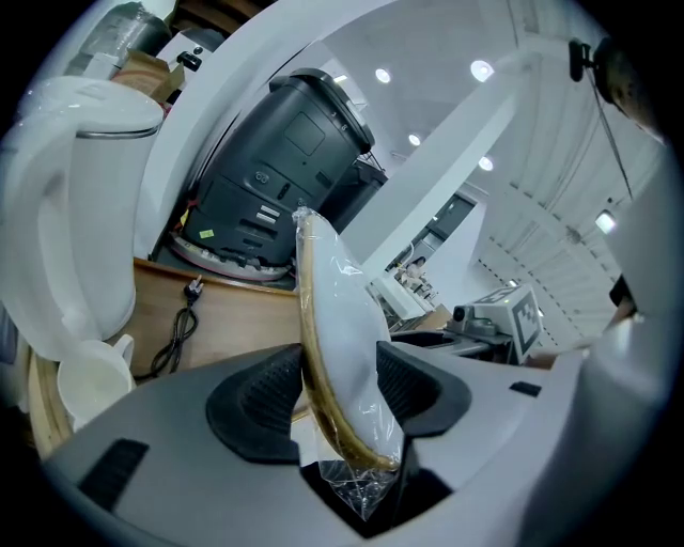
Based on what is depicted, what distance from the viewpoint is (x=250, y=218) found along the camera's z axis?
2.152 feet

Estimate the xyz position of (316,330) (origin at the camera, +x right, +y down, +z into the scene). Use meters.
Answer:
(-0.014, 0.037, 0.093)

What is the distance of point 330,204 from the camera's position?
1.132 m

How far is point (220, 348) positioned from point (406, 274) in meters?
3.852

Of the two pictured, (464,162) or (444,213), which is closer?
(464,162)

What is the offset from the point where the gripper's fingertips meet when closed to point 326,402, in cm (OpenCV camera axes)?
(-1.6, 2.5, -3.1)

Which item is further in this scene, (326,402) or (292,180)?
(292,180)

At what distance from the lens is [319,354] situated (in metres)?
0.088

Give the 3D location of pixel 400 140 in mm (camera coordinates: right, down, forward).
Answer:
(2274, -4923, 4936)

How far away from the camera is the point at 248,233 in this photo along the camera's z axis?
2.298 feet

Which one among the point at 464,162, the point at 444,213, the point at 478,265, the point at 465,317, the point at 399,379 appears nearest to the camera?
the point at 399,379

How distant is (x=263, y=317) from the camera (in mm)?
326

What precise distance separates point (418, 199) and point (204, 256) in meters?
1.012

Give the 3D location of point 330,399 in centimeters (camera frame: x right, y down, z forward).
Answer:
(-0.6, 7.6, 7.9)

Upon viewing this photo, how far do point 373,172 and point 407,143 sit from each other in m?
6.378

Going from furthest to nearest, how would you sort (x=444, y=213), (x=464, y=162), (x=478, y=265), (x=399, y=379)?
1. (x=444, y=213)
2. (x=478, y=265)
3. (x=464, y=162)
4. (x=399, y=379)

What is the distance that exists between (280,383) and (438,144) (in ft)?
3.429

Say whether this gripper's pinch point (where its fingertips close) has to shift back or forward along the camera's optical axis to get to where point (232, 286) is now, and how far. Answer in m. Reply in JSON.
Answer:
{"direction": "forward", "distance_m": 0.202}

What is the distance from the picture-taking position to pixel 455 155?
1.863 feet

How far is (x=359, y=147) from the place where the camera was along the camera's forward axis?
2.373 feet

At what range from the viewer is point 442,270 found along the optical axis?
4.891 meters

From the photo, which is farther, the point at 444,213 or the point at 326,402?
the point at 444,213

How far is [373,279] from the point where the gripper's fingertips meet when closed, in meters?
0.822

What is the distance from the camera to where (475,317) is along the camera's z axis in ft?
0.502

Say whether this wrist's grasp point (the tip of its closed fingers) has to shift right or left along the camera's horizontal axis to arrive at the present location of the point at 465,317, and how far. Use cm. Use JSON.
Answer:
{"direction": "right", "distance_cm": 14.1}

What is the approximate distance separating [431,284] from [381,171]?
4973mm

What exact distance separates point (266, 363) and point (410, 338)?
166mm
